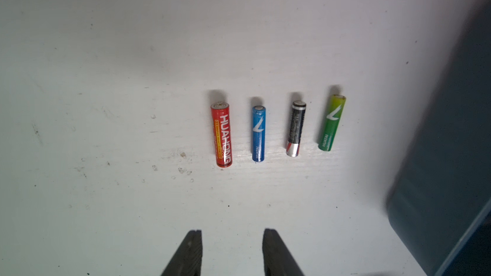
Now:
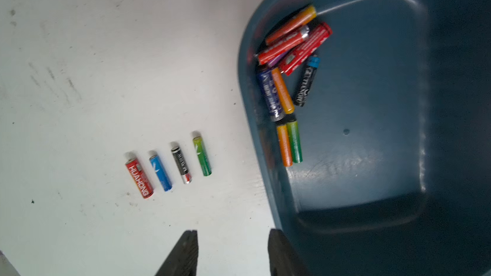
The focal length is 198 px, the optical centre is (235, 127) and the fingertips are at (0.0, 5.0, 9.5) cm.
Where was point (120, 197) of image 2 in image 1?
[167, 157]
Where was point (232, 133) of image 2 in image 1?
[379, 101]
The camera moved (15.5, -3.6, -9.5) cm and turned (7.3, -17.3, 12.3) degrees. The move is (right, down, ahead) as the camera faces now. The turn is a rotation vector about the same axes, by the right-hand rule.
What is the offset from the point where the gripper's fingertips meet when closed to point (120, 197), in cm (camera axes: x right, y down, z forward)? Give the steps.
Same point in image 1: (167, 157)
Lens distortion: small
Without the rotation = (167, 157) rotated by (-7.3, 17.3, -12.3) degrees = (238, 189)
Disparity in x = 238 − 120 = 118 px
Pixels from centre = 238 − 235 = 3 px
Depth = (focal length × move right − pixels from centre × move ahead) / disparity = (198 × 15.5 − 3 × (-9.5)) / 118 = (3069 − (-28.5)) / 118 = 3097.5 / 118 = 26.2 cm
Right of the camera ≈ -15.1 cm
Down from the camera ≈ 8.7 cm
From the fingertips = (right, down, depth) − fingertips = (-15.1, 8.7, 26.2) − (0.0, 5.0, 9.5) = (-15.1, 3.7, 16.7) cm
Would the fingertips close on that exact spot? no
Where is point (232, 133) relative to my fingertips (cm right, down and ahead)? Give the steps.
Same point in image 1: (379, 101)
Lens distortion: small
Without the rotation = (379, 101) rotated by (-7.3, 17.3, -12.3) degrees = (484, 75)
Disparity in x = 484 − 232 = 252 px
Pixels from centre = 484 − 235 = 249 px
Depth = (focal length × move right − pixels from centre × move ahead) / disparity = (198 × 15.5 − 249 × (-9.5)) / 252 = (3069 − (-2365.5)) / 252 = 5434.5 / 252 = 21.6 cm
Right of the camera = (x − centre x) × depth / focal length = (232 − 235) × 21.6 / 198 = -0.3 cm
Down from the camera = (y − centre y) × depth / focal length = (133 − 127) × 21.6 / 198 = 0.7 cm
From the fingertips = (right, down, depth) − fingertips = (-0.3, 0.7, 21.6) − (0.0, 5.0, 9.5) = (-0.3, -4.3, 12.1) cm
Would the fingertips close on that exact spot? no
